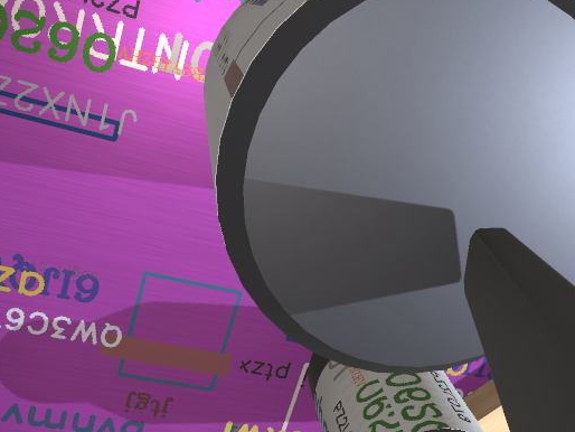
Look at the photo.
1. Using depth, how far is the can located at (x=409, y=146) from the spot at (x=137, y=349)? (Unit: inches)
6.2 in
2. Okay, the can located at (x=409, y=146) versus the bottle located at (x=398, y=424): which one's closer to the camera?
The can
3. At what distance from the camera does the spot at (x=137, y=349) appear? (Unit: inches)
8.9 in
4. Which one is closer to the lens, the spot at (x=3, y=128) or the spot at (x=505, y=15), in this image?
The spot at (x=505, y=15)
5. What is the depth value of the spot at (x=479, y=131)? (Unit: inches)
4.0 in
6. What's the distance from my viewpoint to the spot at (x=552, y=149)? (Unit: inches)
4.1 in
7. Compute the depth of the spot at (x=461, y=186) in camera coordinates. (Unit: inches)
4.1 in
